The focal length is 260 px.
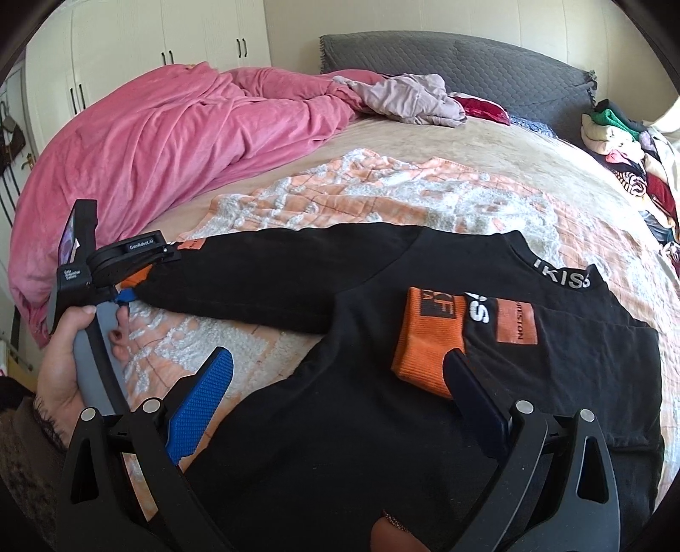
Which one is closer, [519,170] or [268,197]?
[268,197]

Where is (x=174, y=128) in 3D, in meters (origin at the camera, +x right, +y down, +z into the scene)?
(-0.306, -0.281, 0.359)

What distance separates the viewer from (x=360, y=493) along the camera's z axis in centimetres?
11.1

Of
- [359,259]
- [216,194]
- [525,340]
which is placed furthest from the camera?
[216,194]

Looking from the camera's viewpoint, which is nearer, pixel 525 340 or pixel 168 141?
pixel 525 340

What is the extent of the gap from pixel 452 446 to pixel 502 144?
0.961 meters

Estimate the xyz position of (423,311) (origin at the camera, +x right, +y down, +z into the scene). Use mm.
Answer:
(68, 27, 199)

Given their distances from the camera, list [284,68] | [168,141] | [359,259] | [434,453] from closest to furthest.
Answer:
[434,453], [359,259], [168,141], [284,68]

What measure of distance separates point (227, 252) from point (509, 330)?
31.4cm

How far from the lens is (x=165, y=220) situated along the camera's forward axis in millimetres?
425

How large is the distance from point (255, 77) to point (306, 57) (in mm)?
1731

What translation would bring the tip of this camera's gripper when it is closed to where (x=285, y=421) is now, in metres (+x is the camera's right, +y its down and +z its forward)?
(-0.035, 0.055, 0.017)

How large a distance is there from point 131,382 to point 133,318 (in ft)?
0.315

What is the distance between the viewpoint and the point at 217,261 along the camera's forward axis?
287mm

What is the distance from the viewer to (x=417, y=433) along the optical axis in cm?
14.1

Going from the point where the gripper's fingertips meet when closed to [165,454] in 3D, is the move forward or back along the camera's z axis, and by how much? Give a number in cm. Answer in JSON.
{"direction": "back", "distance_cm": 8.6}

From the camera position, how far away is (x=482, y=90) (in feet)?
4.020

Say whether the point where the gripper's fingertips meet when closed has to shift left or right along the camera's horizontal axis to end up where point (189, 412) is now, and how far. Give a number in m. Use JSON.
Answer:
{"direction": "left", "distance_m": 0.052}

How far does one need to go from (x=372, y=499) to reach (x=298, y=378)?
0.312 ft

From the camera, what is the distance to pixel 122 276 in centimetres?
20.0

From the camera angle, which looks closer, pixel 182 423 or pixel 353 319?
pixel 182 423

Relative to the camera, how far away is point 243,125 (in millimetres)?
463

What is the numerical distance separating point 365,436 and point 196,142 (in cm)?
52.8

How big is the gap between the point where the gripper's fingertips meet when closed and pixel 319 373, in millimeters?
54

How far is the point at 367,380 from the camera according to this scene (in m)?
0.174

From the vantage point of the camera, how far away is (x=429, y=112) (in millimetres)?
831

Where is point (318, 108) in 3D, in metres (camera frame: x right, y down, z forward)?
(-0.059, -0.510, 0.660)
